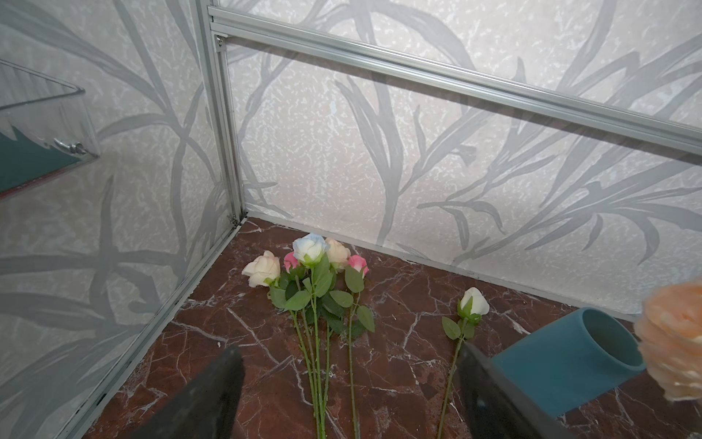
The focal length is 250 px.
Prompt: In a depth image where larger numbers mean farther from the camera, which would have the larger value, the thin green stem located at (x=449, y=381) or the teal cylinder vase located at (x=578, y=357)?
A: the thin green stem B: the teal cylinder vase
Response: A

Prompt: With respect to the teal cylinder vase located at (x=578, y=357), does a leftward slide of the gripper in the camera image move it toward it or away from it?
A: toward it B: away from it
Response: B

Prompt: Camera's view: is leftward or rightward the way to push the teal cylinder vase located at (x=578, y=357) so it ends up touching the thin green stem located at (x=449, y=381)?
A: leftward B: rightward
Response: A

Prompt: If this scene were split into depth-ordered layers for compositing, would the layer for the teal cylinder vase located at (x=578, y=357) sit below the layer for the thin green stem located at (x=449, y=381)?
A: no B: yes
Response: A

